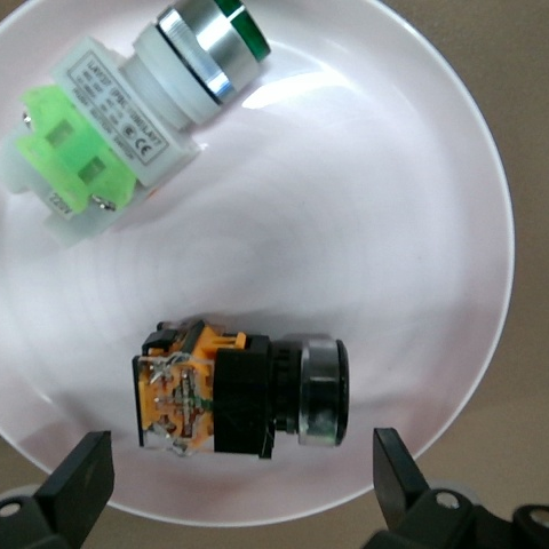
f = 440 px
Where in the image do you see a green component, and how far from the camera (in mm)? [126, 109], 113 millimeters
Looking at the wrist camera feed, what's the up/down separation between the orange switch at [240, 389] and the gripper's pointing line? Up: 27 millimeters
